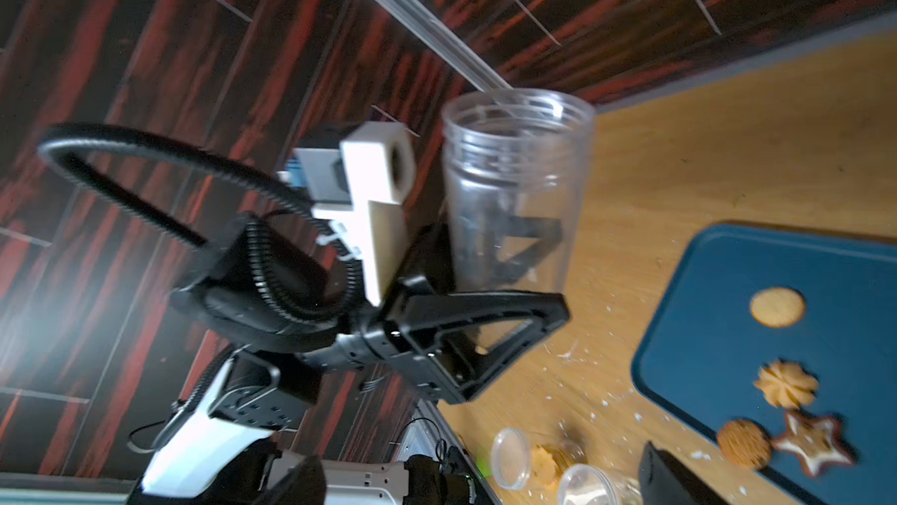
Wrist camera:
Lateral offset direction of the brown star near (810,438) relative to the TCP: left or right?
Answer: Right, judging by the image.
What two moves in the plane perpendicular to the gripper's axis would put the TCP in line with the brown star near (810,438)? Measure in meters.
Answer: Move the gripper 0.280 meters right and 0.149 meters down.
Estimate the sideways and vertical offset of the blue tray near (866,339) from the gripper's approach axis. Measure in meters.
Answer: The in-plane displacement from the gripper axis to the blue tray near (866,339) amounts to 0.333 meters right and 0.081 meters down.
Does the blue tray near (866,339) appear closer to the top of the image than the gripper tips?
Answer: Yes.
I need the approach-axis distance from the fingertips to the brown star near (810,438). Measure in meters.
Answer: Around 0.136 meters forward.
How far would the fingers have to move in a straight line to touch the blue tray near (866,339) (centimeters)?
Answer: It's 38.5 centimeters.
